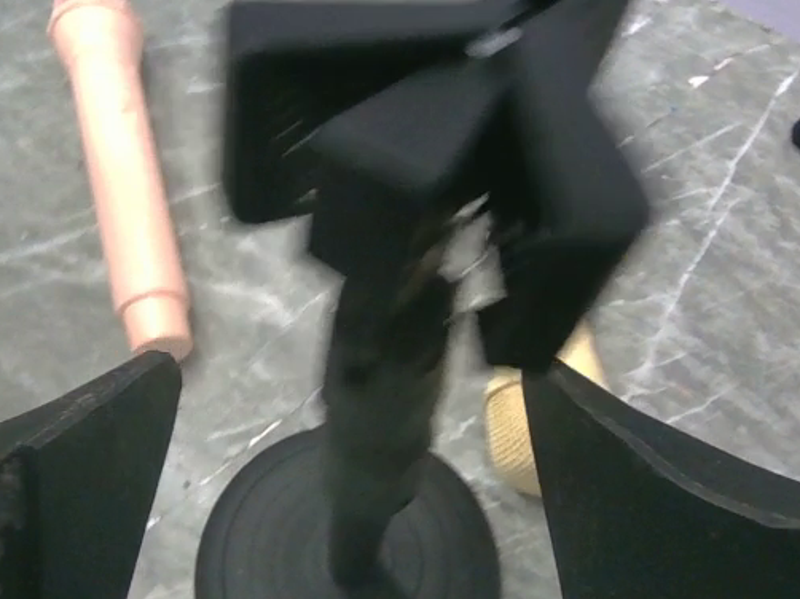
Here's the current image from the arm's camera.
The stand at pixel (x=408, y=110) is located 85 millimetres from the end effector's fingertips.
